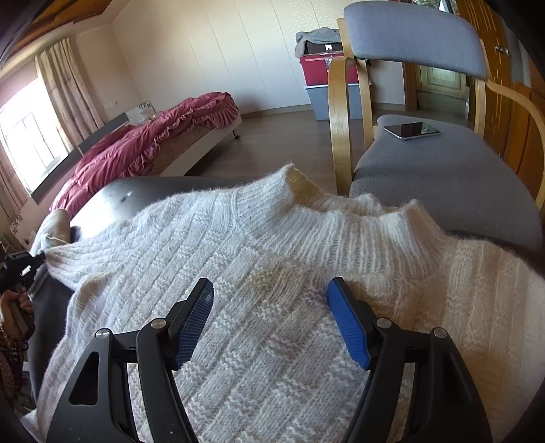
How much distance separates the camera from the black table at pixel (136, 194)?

approx. 0.369 meters

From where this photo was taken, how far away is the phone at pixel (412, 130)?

approx. 0.387 meters

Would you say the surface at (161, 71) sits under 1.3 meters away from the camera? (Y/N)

N

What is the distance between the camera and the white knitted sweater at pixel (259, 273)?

approx. 0.133 meters

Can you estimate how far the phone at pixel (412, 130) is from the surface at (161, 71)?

approx. 3.355 meters

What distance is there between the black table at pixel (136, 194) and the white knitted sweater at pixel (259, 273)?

approx. 0.370 meters

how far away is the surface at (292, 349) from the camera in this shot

approx. 0.093 meters

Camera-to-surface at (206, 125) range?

approx. 1.453 meters

